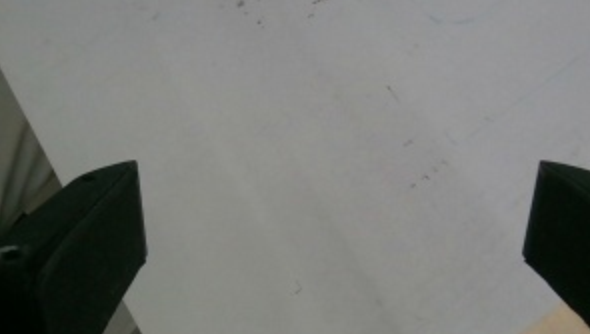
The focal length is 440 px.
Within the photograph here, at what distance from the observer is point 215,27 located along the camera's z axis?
1.116 ft

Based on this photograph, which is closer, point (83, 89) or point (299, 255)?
point (299, 255)

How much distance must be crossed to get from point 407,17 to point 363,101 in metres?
0.082

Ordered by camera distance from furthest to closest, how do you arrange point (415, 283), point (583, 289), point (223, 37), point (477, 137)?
1. point (223, 37)
2. point (477, 137)
3. point (415, 283)
4. point (583, 289)

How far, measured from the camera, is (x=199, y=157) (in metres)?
0.313

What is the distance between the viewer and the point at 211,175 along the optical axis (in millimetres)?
310

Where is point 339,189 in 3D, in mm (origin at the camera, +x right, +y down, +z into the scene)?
(31, 15, 306)

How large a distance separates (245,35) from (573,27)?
259 millimetres

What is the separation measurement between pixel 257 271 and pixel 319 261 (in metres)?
0.042

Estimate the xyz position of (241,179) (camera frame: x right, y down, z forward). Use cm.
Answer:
(-3.8, 0.8, 30.9)

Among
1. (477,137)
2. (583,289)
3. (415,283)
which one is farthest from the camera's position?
(477,137)

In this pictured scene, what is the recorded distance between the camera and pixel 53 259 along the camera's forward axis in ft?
0.209

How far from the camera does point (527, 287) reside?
288mm

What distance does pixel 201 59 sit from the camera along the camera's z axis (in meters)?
0.333

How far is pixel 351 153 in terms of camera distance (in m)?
0.313

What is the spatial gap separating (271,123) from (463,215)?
0.491 feet

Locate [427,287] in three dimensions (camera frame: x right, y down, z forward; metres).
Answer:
(0.087, 0.079, 0.289)

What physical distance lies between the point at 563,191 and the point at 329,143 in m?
0.234

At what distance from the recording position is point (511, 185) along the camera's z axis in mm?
306

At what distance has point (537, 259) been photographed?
0.308ft

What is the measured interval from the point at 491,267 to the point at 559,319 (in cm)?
5.2

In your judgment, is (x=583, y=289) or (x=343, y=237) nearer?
(x=583, y=289)

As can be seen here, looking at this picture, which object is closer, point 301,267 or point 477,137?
point 301,267
